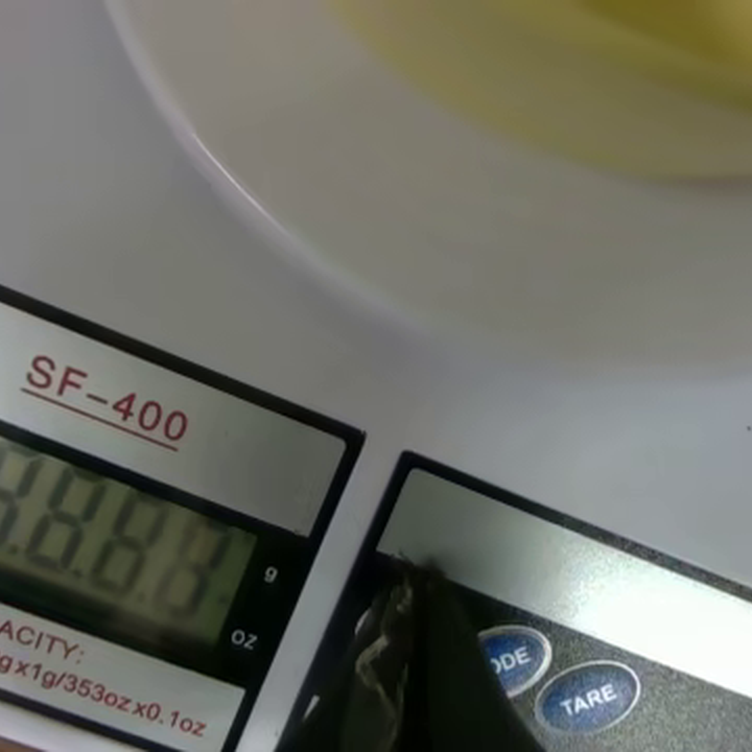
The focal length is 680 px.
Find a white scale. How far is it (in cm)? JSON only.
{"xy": [730, 333], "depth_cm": 8.5}
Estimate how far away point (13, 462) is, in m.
0.093
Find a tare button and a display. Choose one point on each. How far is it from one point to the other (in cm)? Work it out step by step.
Tare button: pixel (590, 696), depth ≈ 9.9 cm
Display: pixel (24, 512), depth ≈ 9.3 cm
Difference across the image ≈ 8.5 cm
Depth difference = 9.9 − 9.3 = 0.6 cm
Straight-line distance = √(difference across the image² + depth difference²) = √(8.5² + 0.6²) = 8.5 cm
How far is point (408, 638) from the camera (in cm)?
7.4
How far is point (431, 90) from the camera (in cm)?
8.0
